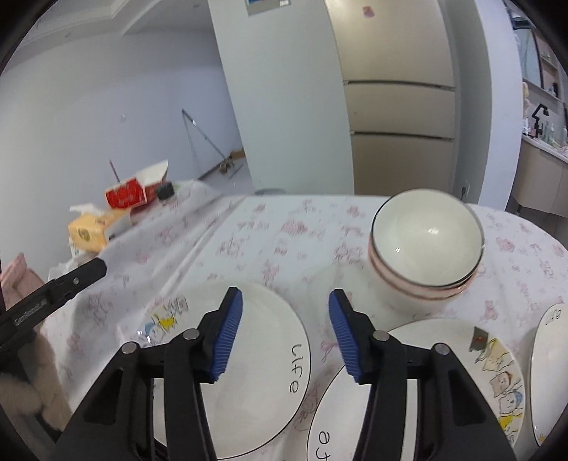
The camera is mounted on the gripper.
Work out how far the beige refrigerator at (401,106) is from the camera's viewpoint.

I'd estimate 71.5 cm.

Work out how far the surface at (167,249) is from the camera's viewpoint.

I'd estimate 35.2 cm.

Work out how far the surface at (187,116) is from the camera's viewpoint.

I'd estimate 241.7 cm.

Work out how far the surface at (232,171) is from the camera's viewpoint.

I'd estimate 295.4 cm.

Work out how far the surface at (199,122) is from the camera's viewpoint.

I'd estimate 262.8 cm.

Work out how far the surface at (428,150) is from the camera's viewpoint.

I'd estimate 78.1 cm.

